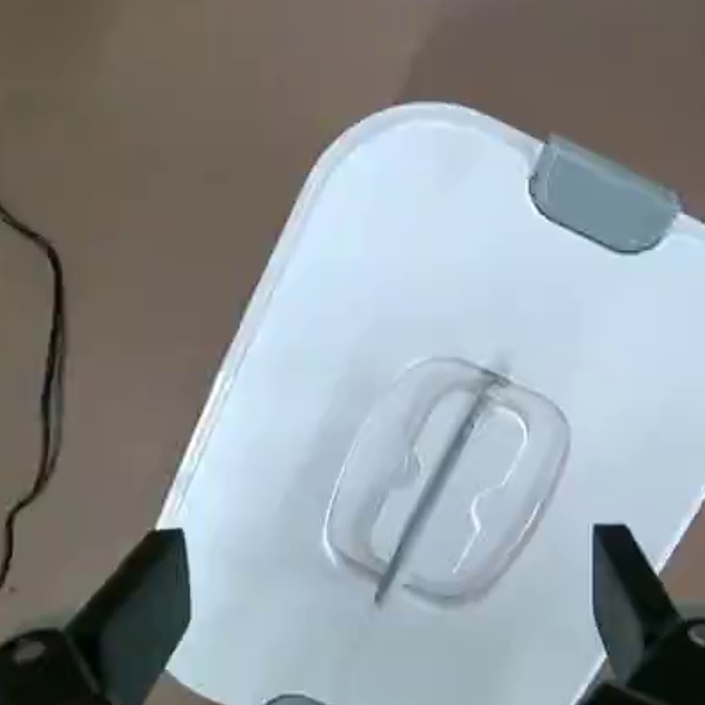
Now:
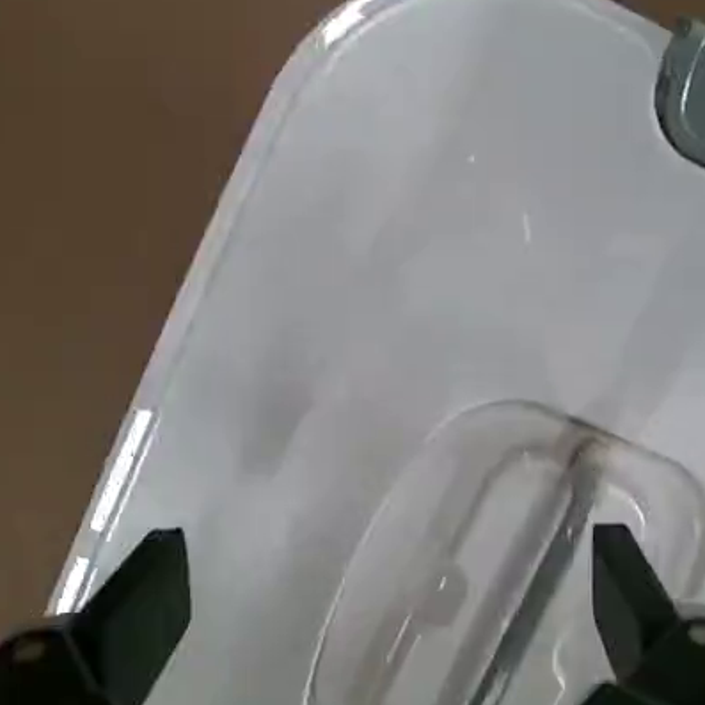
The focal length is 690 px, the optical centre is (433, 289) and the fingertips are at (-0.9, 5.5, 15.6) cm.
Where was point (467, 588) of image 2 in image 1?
[420, 466]
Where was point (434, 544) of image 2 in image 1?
[401, 440]
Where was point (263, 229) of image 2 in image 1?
[301, 267]
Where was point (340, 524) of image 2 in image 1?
[342, 433]
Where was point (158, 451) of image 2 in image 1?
[235, 401]
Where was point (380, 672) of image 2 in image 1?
[369, 514]
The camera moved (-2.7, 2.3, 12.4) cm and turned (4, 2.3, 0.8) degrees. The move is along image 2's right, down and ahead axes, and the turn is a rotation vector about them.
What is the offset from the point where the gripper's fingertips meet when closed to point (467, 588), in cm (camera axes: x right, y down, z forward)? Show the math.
Match in image 1: (420, 466)
Lens distortion: small
With the camera's turn undone = (420, 466) rotated by (-4, -2.3, -0.8) degrees = (395, 519)
Shift in x = 395 - 467 = -72 px
Pixels from centre = 395 - 433 = -38 px
Depth = (focal length × move right - pixels from centre × move ahead) / shift = (690 × (-2.7) - (-38) × 12.4) / (-72) = (-1863 - (-471.2)) / (-72) = -1391.8 / (-72) = 19.3 cm
Right of the camera = (x - centre x) × depth / focal length = (467 - 433) × 19.3 / 690 = 1.0 cm
Down from the camera = (y - centre y) × depth / focal length = (588 - 289) × 19.3 / 690 = 8.4 cm
Offset = (right, down, depth) - fingertips = (1.0, 8.4, 19.3) - (-0.9, 5.5, 15.6) = (1.9, 2.9, 3.7) cm
Between the fingers? no
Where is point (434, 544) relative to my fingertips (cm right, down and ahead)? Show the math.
Match in image 1: (401, 440)
Lens distortion: small
With the camera's turn undone = (401, 440) rotated by (-4, -2.3, -0.8) degrees = (375, 492)
Shift in x = 375 - 434 = -59 px
Pixels from centre = 375 - 433 = -58 px
Depth = (focal length × move right - pixels from centre × move ahead) / shift = (690 × (-2.7) - (-58) × 12.4) / (-59) = (-1863 - (-719.2)) / (-59) = -1143.8 / (-59) = 19.4 cm
Right of the camera = (x - centre x) × depth / focal length = (434 - 433) × 19.4 / 690 = 0.0 cm
Down from the camera = (y - centre y) × depth / focal length = (544 - 289) × 19.4 / 690 = 7.2 cm
Offset = (right, down, depth) - fingertips = (0.0, 7.2, 19.4) - (-0.9, 5.5, 15.6) = (0.9, 1.7, 3.8) cm
Between the fingers? no
